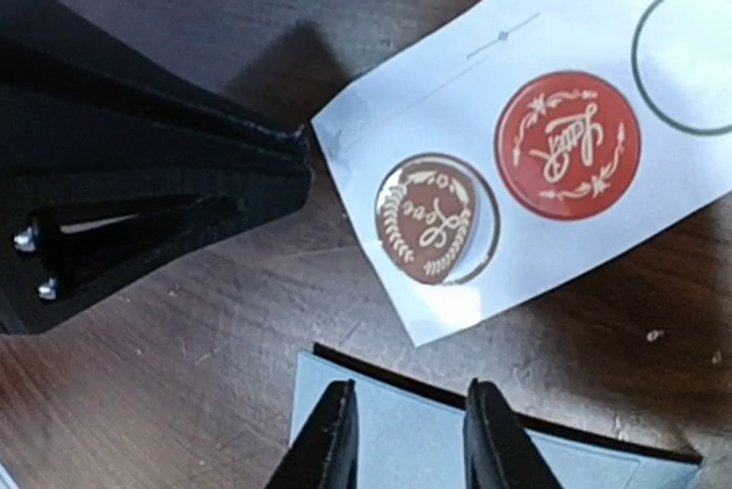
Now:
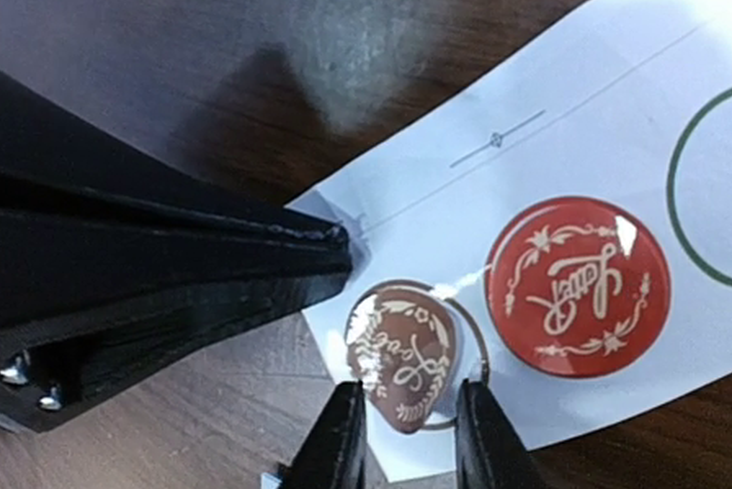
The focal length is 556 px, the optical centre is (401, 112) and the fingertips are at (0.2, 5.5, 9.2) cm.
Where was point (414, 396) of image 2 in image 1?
[439, 251]
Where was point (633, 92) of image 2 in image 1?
out of view
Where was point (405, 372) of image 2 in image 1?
[429, 233]
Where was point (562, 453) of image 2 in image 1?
[569, 293]
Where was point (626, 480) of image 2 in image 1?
[626, 315]
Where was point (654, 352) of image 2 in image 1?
[632, 191]
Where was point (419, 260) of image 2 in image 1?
[440, 135]
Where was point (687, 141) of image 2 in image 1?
[643, 26]
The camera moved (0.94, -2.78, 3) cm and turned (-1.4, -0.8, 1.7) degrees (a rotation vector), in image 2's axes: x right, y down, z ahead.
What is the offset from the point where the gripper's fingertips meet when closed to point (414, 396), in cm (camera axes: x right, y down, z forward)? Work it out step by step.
In image 1: (439, 251)
Lens distortion: too large to triangulate
Depth by eye ≈ 10.2 cm
Right of the camera ≈ 0.3 cm
Down from the camera ≈ 5.7 cm
Offset = (right, down, depth) − fingertips = (0.3, 5.7, 10.2) − (0.2, 5.5, 9.2) = (0.1, 0.2, 1.0) cm
Between the fingers? maybe
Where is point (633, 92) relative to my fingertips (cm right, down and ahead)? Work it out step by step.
In image 1: out of view, so can't triangulate
Depth by eye ≈ 8.6 cm
Right of the camera ≈ 3.8 cm
Down from the camera ≈ -0.3 cm
Offset = (right, down, depth) − fingertips = (3.8, -0.3, 8.6) − (0.2, 5.5, 9.2) = (3.6, -5.8, -0.6) cm
Between the fingers? no
